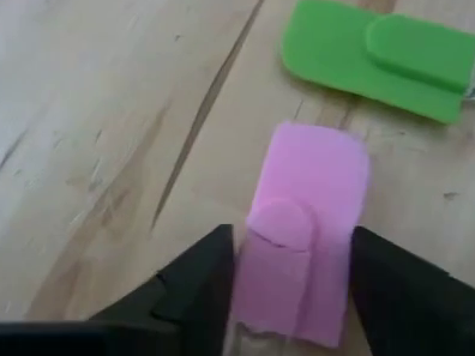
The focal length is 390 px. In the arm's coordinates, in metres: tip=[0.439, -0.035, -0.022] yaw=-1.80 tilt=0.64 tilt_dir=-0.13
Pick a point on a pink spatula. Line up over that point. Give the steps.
Pink spatula: at (302, 225)
Where the gripper would land: (291, 242)
Error right in the picture: about 0.002 m
Error up in the picture: about 0.004 m
Picture right, in the arm's axes = (cos(yaw), sin(yaw)) = (cos(-1.80), sin(-1.80)) = (-0.227, -0.974)
Picture up, in the arm's axes = (-sin(yaw), cos(yaw)) = (0.974, -0.227)
Move = error right * picture right + error up * picture up = 0.002 * (-0.227, -0.974) + 0.004 * (0.974, -0.227) = (0.003, -0.003) m
New position = tip + move = (0.439, -0.035) + (0.003, -0.003) = (0.442, -0.038) m
Length of the move = sqrt(0.003^2 + (-0.003)^2) = 0.004 m
Lined up already (within 0.02 m)? 0.004 < 0.02, so yes
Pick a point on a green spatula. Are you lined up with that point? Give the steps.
Green spatula: at (378, 55)
Where the gripper would land: (291, 242)
Error right in the picture: about 0.027 m
Error up in the picture: about 0.053 m
Picture right, in the arm's axes = (cos(yaw), sin(yaw)) = (cos(-1.80), sin(-1.80)) = (-0.227, -0.974)
Picture up, in the arm's axes = (-sin(yaw), cos(yaw)) = (0.974, -0.227)
Move = error right * picture right + error up * picture up = 0.027 * (-0.227, -0.974) + 0.053 * (0.974, -0.227) = (0.045, -0.038) m
New position = tip + move = (0.439, -0.035) + (0.045, -0.038) = (0.484, -0.073) m
Length of the move = sqrt(0.045^2 + (-0.038)^2) = 0.059 m
Lined up (within 0.02 m)? 0.059 >= 0.02, so no
